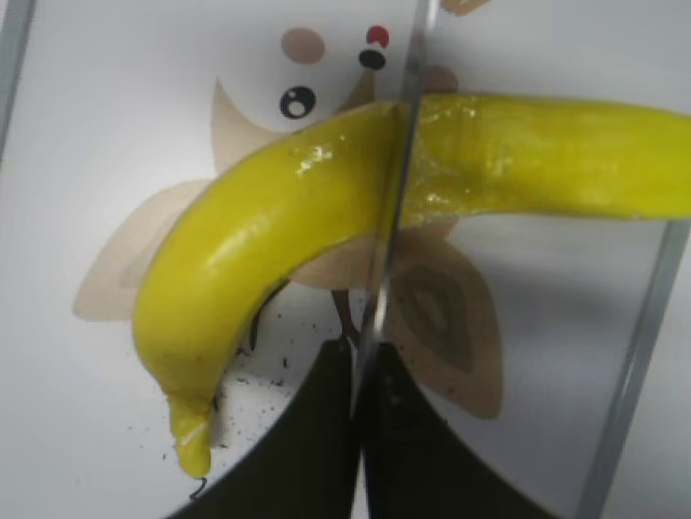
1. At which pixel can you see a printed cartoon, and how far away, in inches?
(303,76), 6 inches
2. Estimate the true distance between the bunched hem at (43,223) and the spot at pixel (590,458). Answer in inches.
no bunched hem in view
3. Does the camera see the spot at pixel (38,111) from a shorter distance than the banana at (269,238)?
no
